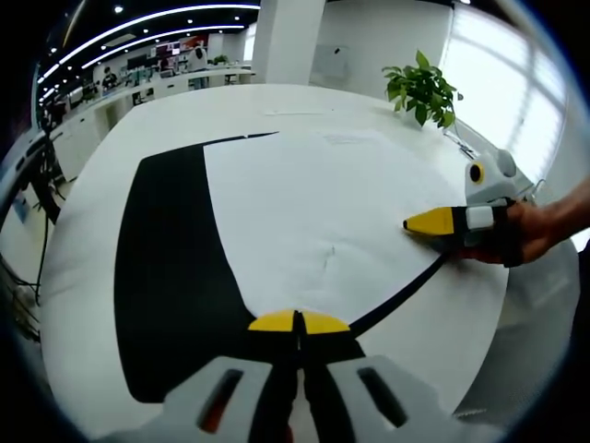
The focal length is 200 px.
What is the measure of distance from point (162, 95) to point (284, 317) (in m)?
2.339

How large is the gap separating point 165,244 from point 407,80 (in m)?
0.971

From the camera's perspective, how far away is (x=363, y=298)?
133mm

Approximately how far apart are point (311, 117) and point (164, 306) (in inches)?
18.61

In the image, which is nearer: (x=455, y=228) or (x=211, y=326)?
(x=211, y=326)

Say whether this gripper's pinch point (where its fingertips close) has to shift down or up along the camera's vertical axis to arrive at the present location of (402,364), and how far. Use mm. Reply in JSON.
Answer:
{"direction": "down", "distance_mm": 47}

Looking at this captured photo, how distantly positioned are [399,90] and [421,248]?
833 mm

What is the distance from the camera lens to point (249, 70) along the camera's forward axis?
185.1 cm

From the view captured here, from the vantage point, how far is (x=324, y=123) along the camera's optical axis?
0.409 metres

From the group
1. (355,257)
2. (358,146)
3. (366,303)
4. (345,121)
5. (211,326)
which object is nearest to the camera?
(211,326)

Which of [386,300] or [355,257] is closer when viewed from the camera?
[386,300]

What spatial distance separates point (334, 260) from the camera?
15.3cm

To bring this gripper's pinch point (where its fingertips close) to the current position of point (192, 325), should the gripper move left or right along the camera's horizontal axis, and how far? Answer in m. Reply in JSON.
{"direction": "left", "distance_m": 0.075}

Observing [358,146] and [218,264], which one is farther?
[358,146]

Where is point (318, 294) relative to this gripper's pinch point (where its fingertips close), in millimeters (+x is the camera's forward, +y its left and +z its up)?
(17, -12, 6)

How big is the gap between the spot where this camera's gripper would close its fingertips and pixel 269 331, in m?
0.041

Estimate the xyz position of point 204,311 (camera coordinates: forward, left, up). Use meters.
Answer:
(0.113, 0.064, -0.062)

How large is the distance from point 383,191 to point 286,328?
0.679 ft

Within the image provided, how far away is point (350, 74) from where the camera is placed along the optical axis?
2.267 meters

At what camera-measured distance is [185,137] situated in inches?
11.32

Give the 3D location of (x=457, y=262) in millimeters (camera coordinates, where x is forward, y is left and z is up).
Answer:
(174, -197, -50)

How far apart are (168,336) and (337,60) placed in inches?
139.80

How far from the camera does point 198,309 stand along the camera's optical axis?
0.372 feet

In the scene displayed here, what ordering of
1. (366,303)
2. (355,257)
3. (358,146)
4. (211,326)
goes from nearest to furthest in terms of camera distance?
(211,326)
(366,303)
(355,257)
(358,146)

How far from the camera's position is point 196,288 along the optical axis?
0.124m

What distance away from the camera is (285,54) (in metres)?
1.957

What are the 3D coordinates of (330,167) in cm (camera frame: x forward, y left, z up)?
(25.2, -4.5, 7.3)
